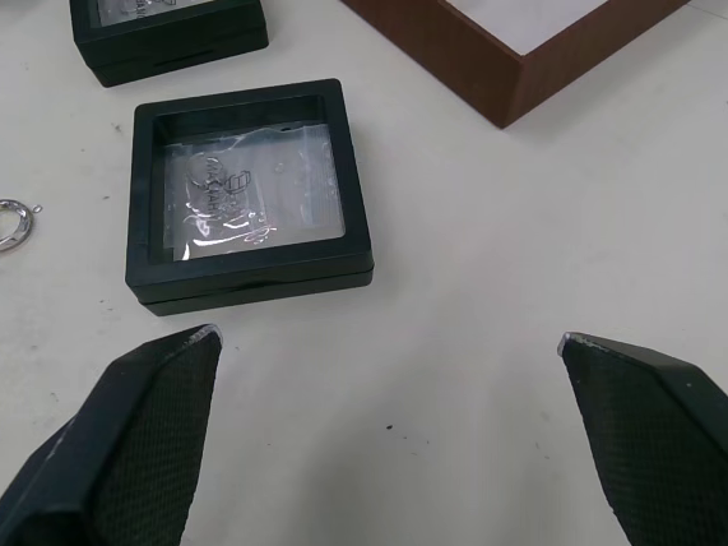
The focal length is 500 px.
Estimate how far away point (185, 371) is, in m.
0.08
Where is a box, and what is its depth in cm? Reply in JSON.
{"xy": [246, 204], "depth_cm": 15.7}
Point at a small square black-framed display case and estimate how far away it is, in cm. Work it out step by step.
Pixel: (170, 283)
Edges: (131, 213), (359, 180)
Span in pixels = √((359 - 131)² + (213 - 180)²) = 230 px
Actual span ≈ 6.5 cm
Depth = focal length · actual span / span in pixels = 500 · 6.5 / 230 = 14.1 cm
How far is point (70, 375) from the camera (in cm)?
13.7
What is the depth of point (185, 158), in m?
0.16
